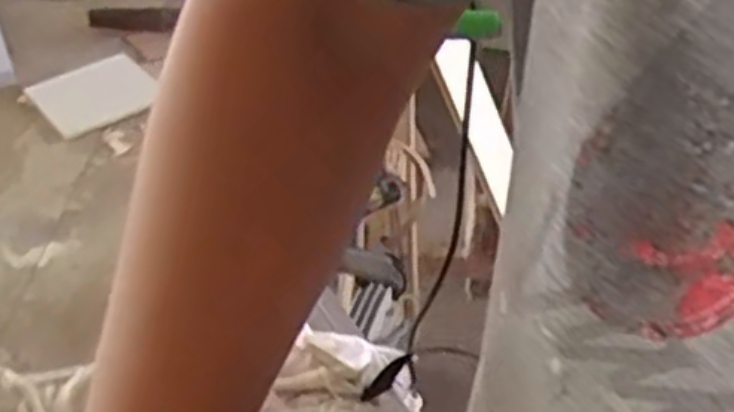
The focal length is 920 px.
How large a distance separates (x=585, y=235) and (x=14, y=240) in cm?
47.1

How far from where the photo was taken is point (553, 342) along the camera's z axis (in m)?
0.258

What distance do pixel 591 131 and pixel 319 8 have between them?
11.0 cm

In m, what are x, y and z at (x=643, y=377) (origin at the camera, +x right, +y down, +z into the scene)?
(0.071, 0.044, 0.243)

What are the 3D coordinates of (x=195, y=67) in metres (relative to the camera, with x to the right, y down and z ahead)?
(-0.057, -0.046, 0.299)

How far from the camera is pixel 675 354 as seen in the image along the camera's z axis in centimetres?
23.6

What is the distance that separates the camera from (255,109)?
30.1 centimetres

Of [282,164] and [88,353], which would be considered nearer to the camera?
[282,164]

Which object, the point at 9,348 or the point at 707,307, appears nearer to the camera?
the point at 707,307

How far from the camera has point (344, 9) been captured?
0.298m

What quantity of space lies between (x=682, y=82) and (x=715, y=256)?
0.042 meters

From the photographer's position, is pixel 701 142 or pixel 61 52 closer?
pixel 701 142

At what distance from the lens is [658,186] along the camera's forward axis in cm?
22.1

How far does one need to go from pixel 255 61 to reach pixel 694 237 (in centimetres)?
14.7

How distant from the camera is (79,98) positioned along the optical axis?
745 millimetres

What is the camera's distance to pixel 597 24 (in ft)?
0.689

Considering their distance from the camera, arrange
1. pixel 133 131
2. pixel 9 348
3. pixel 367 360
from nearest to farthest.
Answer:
pixel 367 360
pixel 9 348
pixel 133 131

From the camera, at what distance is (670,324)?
233 millimetres

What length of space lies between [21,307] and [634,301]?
0.425m

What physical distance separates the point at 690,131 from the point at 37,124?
1.979 feet

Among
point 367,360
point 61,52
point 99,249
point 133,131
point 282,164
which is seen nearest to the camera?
point 282,164

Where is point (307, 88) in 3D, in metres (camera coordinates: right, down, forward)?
(-0.020, -0.039, 0.304)

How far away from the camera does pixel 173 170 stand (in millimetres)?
301
